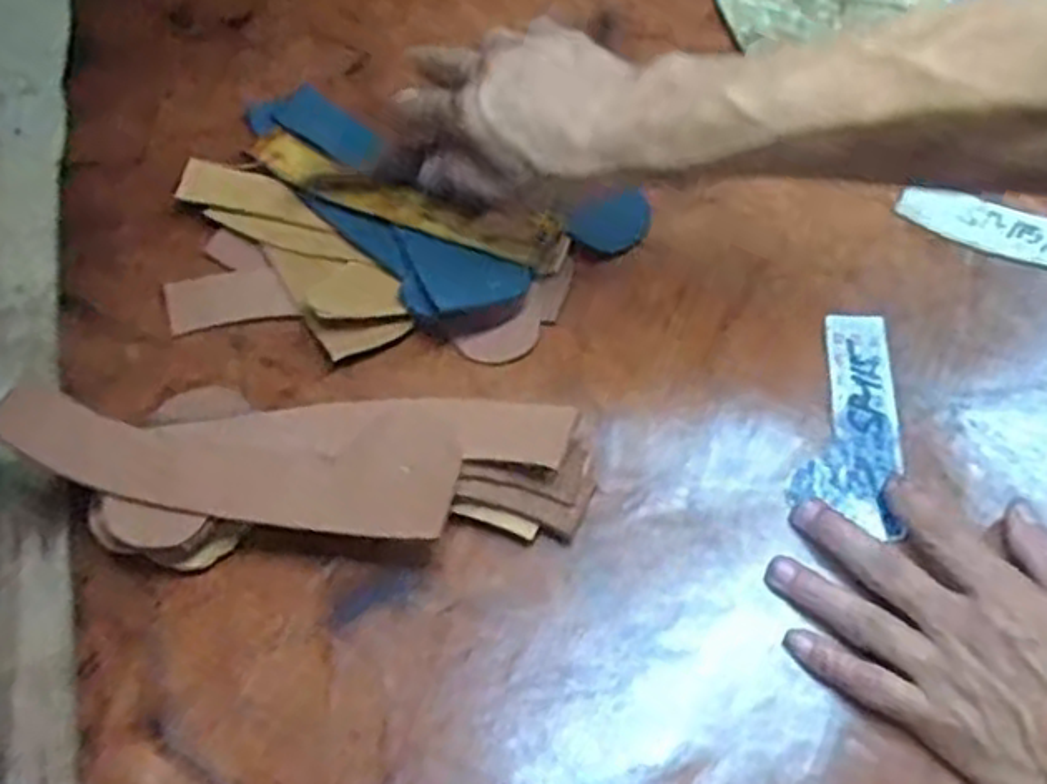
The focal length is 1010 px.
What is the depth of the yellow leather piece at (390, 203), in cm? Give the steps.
Edge pixels: (254, 145), (568, 253)
Actual size ≈ 18.7 cm
Size in pixels = √((568 - 254)² + (253 - 145)²) = 332 px
Depth = focal length × actual size / size in pixels = 1010 × 18.7 / 332 = 56.9 cm
